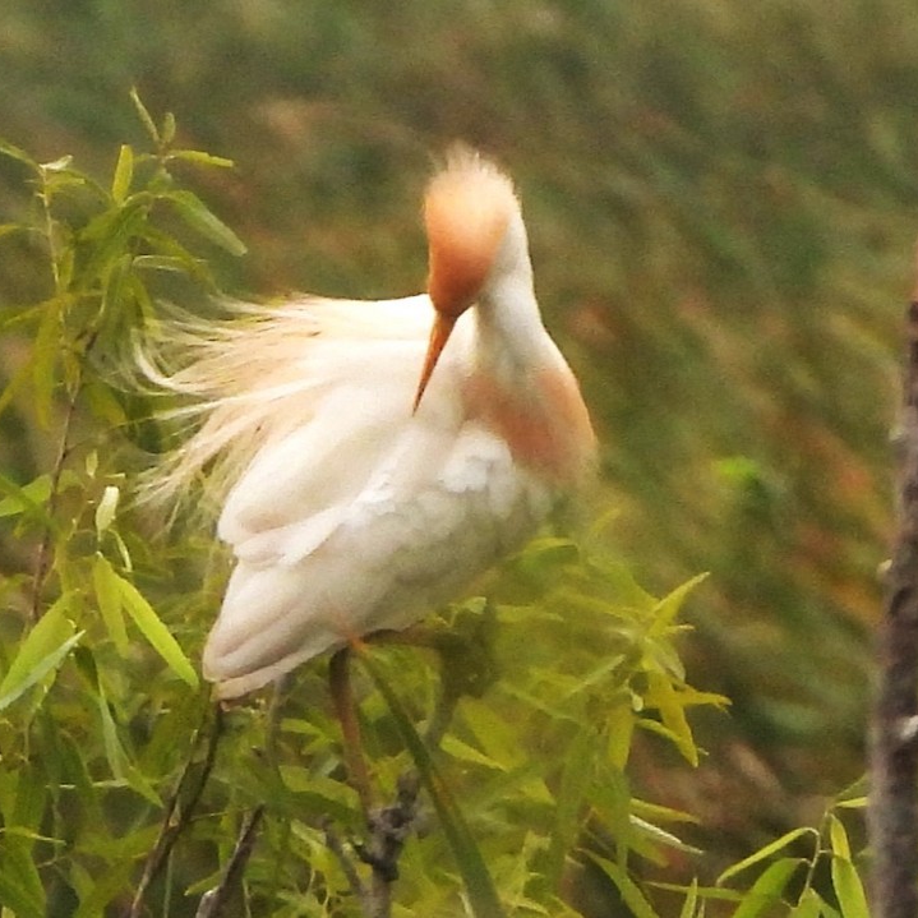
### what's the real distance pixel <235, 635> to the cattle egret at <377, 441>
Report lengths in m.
I'd say 0.13 m.

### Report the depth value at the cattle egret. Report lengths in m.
Depth: 1.54 m.

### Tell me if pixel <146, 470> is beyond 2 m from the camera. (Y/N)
N

